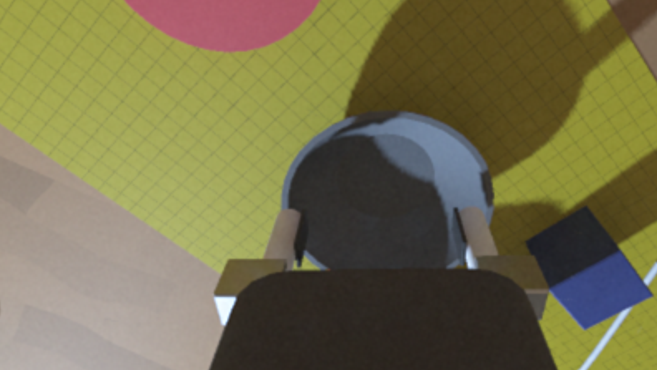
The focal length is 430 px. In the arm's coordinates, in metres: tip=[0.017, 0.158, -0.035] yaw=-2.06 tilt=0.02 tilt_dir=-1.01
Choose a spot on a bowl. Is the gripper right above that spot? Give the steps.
Bowl: at (385, 191)
Where the gripper would land: (378, 180)
Error right in the picture ≈ 0.004 m
Error up in the picture ≈ -0.007 m
Picture right, in the arm's axes = (cos(yaw), sin(yaw)) = (cos(-2.06), sin(-2.06)) = (-0.470, -0.883)
Picture up, in the arm's axes = (-sin(yaw), cos(yaw)) = (0.883, -0.470)
Move = error right × picture right + error up × picture up = 0.004 × (-0.470, -0.883) + (-0.007) × (0.883, -0.470) = (-0.008, 0.000) m
Goal = tip + move = (0.017, 0.158) + (-0.008, 0.000) = (0.009, 0.158) m
Length of the move = √((-0.008)² + 0.000²) = 0.008 m
Lined up (within 0.02 m)? 0.008 < 0.02, so yes
